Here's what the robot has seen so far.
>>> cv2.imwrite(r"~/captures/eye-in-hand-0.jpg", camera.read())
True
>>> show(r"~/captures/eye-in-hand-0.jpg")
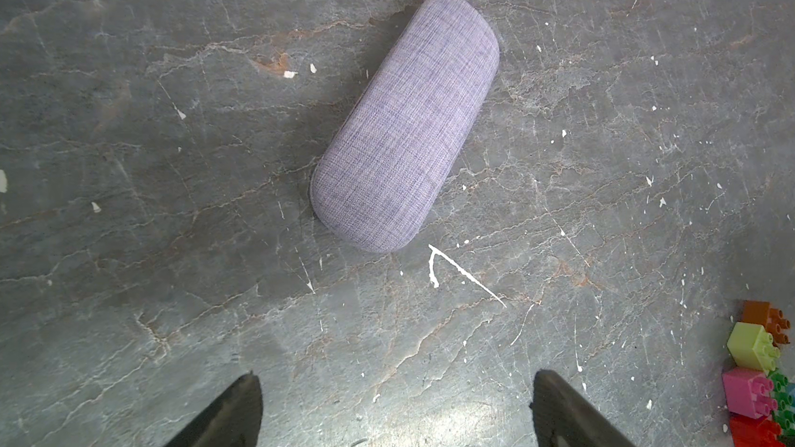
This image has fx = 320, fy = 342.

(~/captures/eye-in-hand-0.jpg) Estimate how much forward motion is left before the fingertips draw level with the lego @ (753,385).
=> 129 millimetres.
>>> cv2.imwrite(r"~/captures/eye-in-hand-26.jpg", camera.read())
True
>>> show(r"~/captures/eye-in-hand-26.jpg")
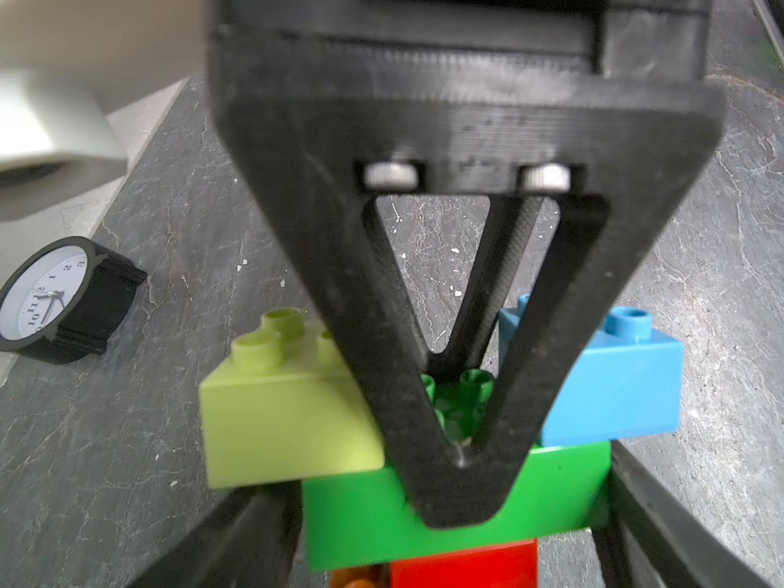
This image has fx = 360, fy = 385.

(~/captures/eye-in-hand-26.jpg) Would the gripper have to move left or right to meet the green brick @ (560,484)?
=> Right.
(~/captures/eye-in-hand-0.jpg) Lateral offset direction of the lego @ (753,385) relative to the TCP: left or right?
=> Right.
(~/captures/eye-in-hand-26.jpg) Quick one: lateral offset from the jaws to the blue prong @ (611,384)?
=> Right by 34 millimetres.
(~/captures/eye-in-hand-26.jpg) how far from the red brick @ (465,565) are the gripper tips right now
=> 23 millimetres.
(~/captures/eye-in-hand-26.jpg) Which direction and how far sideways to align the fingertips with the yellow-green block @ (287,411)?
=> Left by 28 millimetres.
